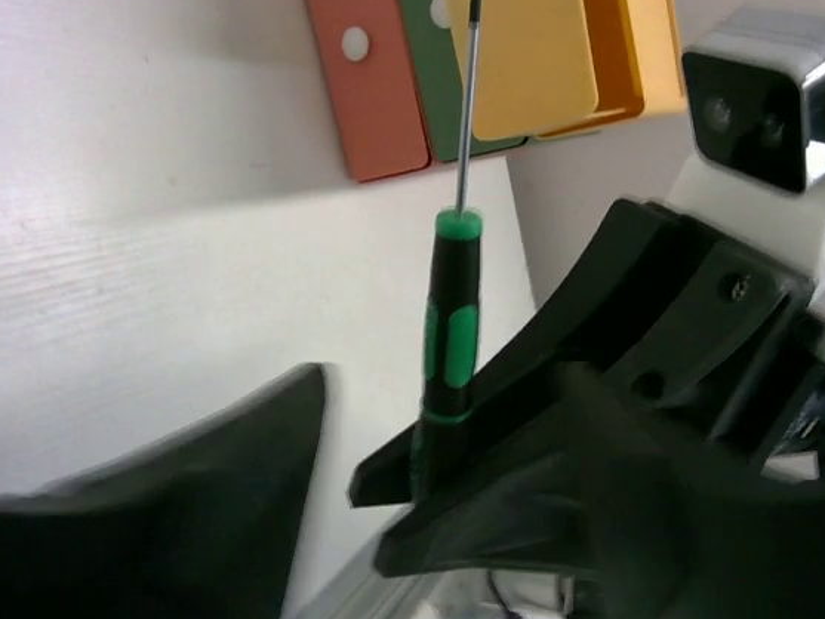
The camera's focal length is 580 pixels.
**Find the true width of the black-and-green plastic handle near (451, 353). Roughly is fine.**
0.01 m

**Which lies at a shorter distance from the camera: the black-and-green plastic handle near (451, 353) or the white knob near (354, 43)?**
the black-and-green plastic handle

**How far from the black-and-green plastic handle near (451, 353) is the white knob near (354, 43)? Roughly is fine.**
0.33 m

